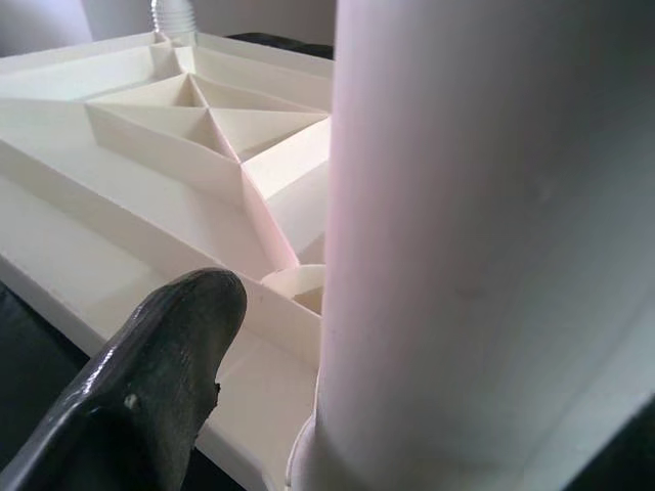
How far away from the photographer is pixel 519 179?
0.041 meters

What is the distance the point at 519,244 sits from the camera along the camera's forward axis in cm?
4.3

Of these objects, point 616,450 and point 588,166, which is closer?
point 588,166

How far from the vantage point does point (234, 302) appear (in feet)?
0.303

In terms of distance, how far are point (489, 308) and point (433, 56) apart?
0.100 feet

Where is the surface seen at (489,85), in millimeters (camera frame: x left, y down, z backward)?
(-16, -15, -40)

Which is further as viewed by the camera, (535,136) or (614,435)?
(614,435)

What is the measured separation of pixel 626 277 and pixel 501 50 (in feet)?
0.094

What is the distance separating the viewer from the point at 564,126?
0.038m

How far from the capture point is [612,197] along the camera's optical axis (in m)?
0.041

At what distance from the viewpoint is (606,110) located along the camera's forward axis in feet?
0.121

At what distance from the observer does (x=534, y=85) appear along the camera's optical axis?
3.7 cm

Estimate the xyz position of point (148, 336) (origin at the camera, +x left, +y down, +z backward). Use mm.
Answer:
(28, 15, -64)

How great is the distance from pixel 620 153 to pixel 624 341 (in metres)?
0.027

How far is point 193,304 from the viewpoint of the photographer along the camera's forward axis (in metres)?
0.076

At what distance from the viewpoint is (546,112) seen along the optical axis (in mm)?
38

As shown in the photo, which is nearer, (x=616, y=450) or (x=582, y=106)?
(x=582, y=106)

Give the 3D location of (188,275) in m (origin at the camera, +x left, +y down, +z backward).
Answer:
(0.031, 0.008, -0.092)

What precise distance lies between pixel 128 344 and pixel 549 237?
0.059 meters
